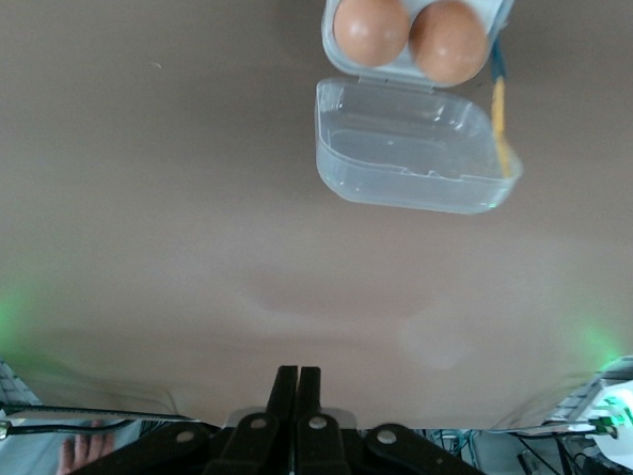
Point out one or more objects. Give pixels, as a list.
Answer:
- see-through lid (412, 147)

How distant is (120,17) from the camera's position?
263mm

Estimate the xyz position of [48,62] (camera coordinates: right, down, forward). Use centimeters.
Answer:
(-18.2, -11.9, 28.2)

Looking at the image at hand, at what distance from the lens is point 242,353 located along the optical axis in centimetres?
54.2

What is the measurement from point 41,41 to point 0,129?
0.09 m

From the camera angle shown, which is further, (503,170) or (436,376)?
(436,376)

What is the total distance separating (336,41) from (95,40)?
6.35 inches

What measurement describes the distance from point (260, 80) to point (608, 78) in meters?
0.25

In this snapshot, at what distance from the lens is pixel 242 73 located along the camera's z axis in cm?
28.9

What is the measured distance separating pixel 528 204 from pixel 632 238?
134 millimetres

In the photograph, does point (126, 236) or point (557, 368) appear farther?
point (557, 368)

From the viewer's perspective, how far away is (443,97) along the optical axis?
0.875ft

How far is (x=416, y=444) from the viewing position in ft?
0.35

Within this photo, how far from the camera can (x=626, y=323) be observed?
1.708ft

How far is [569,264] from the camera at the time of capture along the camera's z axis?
0.44 m

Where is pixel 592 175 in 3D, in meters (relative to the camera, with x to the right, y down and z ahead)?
(0.244, -0.055, 0.356)

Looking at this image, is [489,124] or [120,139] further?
[120,139]

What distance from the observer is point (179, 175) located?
1.139 ft
